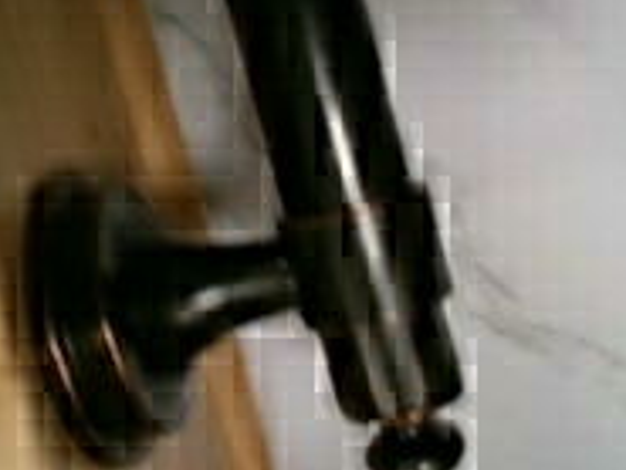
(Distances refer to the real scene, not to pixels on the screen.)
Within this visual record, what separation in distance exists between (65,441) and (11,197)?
0.04 meters

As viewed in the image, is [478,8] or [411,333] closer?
[411,333]

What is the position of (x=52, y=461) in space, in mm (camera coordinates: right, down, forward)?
(-34, 30, 137)

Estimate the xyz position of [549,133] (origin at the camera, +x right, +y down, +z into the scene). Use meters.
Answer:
(0.056, -0.024, 0.246)

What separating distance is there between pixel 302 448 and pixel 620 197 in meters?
0.10

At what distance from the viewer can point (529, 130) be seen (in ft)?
0.81

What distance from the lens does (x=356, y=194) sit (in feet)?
0.53

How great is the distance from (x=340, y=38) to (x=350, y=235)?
3.0 cm

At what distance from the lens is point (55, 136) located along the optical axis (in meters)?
0.18

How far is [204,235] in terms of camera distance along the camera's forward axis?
254mm

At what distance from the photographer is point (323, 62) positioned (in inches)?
6.24

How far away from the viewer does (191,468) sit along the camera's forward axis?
8.32 inches

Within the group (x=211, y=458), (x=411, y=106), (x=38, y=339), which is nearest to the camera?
(x=38, y=339)

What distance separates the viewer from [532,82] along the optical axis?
0.24 m

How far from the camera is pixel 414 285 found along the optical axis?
0.543 feet

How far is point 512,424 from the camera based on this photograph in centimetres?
26.1

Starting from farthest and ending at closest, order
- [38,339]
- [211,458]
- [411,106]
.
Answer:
[411,106], [211,458], [38,339]

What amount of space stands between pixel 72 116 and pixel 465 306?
0.11 m

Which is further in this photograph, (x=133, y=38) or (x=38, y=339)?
(x=133, y=38)

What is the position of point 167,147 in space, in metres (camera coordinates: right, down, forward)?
(-0.034, -0.020, 0.241)

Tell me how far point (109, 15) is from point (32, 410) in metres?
0.11

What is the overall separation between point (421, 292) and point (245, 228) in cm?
9.7

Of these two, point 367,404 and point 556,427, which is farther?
point 556,427
